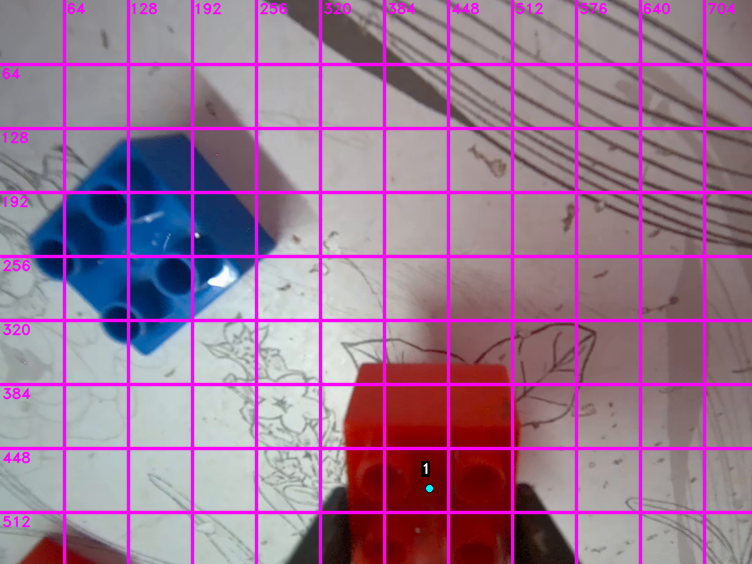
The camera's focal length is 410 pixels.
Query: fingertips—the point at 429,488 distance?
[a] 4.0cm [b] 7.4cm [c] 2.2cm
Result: [c]
